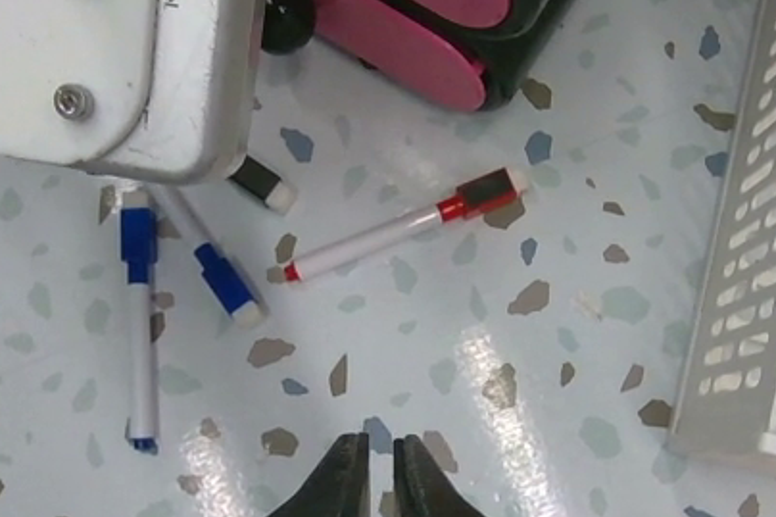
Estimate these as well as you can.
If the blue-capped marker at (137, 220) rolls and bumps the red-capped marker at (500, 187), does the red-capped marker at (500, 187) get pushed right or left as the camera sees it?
right

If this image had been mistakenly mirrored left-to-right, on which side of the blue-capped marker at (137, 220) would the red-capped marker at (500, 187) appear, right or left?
left

